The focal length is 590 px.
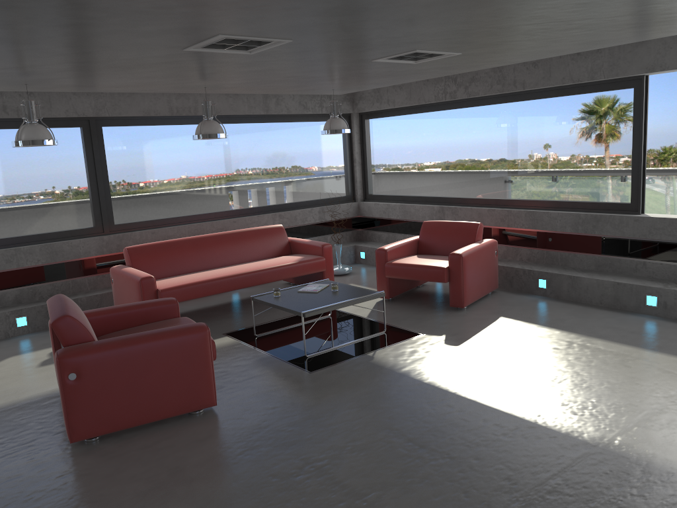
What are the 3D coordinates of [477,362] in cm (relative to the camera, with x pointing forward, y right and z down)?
(506, 120, 93)

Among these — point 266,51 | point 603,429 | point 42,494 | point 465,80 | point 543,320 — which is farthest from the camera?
point 465,80

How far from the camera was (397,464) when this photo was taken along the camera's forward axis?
11.5 feet

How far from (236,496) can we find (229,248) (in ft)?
15.4

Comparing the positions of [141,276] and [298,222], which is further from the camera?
[298,222]

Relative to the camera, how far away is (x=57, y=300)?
4412 millimetres

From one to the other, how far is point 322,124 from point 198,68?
184 inches

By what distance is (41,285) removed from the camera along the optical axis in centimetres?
712

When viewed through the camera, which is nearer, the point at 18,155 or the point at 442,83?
the point at 18,155

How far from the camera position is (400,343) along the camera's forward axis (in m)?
5.66

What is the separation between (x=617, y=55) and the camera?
6.31 m

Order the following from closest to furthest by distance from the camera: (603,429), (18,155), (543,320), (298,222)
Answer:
(603,429) → (543,320) → (18,155) → (298,222)

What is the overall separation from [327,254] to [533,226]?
2.66m

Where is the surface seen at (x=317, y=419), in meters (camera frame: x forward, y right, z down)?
(4.18, -0.15, 1.17)

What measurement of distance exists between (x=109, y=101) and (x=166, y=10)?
4.80 metres

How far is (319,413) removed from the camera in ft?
14.0

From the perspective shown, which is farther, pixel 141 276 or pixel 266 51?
pixel 141 276

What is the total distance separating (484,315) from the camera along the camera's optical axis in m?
6.41

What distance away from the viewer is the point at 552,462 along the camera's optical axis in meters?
3.44

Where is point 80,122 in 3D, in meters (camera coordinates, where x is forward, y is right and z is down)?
(7.29, -3.21, -1.63)

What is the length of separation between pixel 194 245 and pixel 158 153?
152cm

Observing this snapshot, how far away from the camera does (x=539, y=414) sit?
159 inches

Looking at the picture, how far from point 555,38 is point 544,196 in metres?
3.13
